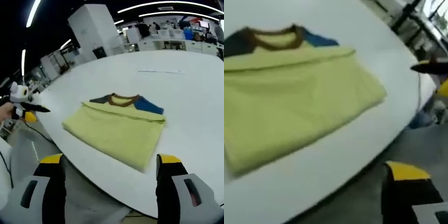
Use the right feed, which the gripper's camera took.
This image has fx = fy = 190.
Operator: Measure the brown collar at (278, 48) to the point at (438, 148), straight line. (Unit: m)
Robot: 0.392 m
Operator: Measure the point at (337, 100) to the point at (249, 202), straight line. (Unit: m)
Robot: 0.227 m
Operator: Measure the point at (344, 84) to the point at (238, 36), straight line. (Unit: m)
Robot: 0.223 m
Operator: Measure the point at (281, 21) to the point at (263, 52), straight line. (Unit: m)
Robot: 0.137 m
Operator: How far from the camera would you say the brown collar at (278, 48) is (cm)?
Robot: 33.0 cm
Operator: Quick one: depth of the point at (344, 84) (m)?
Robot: 0.385 m
